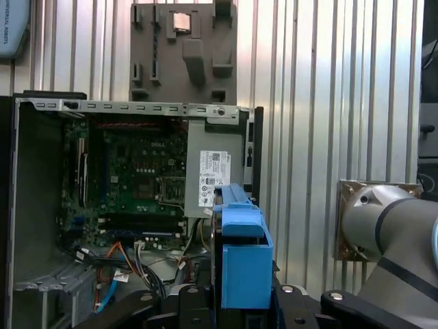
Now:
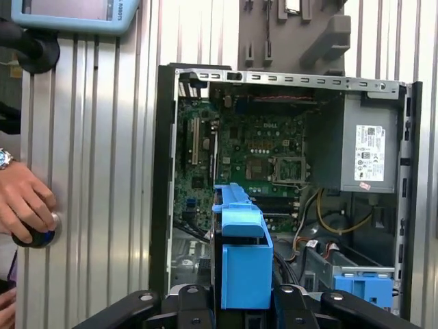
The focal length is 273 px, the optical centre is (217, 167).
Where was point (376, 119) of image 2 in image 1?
[222, 144]
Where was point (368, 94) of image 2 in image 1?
[208, 120]
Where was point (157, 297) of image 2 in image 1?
on the gripper
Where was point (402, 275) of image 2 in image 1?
hidden
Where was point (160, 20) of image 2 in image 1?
[54, 42]
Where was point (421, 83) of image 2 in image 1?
[262, 108]
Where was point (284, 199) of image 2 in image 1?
[171, 218]
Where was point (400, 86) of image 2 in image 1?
[241, 111]
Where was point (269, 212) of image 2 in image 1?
[154, 231]
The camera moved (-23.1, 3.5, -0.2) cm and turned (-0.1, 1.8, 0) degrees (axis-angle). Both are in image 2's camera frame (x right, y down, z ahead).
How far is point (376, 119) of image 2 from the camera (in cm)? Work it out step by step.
In image 1: (222, 144)
Lens distortion: small
Corrected for the turn = (222, 144) rotated by (0.1, -1.8, 0) degrees = (213, 144)
Disparity in x = 213 - 376 = -163 px
Pixels from centre = 213 - 217 = -4 px
Depth = (focal length * move right - pixels from centre * move ahead) / disparity = (273 * (-23.1) - (-4) * (-0.2)) / (-163) = (-6306.3 - 0.8) / (-163) = -6307.1 / (-163) = 38.7 cm
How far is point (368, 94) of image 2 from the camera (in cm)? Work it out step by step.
In image 1: (208, 120)
Lens distortion: small
Corrected for the turn = (208, 120) rotated by (0.1, -1.8, 0) degrees = (199, 119)
Disparity in x = 199 - 368 = -169 px
Pixels from centre = 199 - 217 = -18 px
Depth = (focal length * move right - pixels from centre * move ahead) / disparity = (273 * (-23.1) - (-18) * (-0.2)) / (-169) = (-6306.3 - 3.6) / (-169) = -6309.9 / (-169) = 37.3 cm
